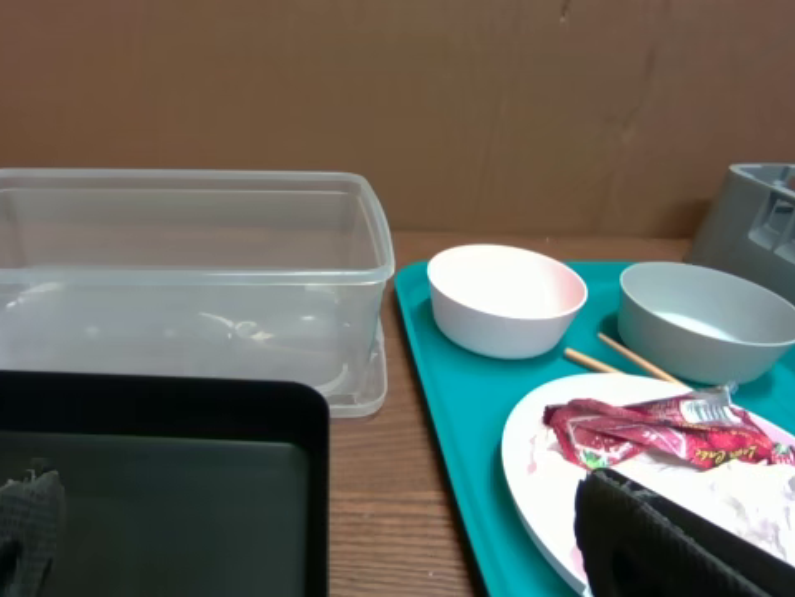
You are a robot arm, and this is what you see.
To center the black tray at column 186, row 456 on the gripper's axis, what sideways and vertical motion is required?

left: 3.1 inches, then down: 5.8 inches

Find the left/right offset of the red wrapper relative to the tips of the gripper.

right: 8.1 inches

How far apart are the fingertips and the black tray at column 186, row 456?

9.5 inches

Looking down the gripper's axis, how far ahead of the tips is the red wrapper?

6.5 inches

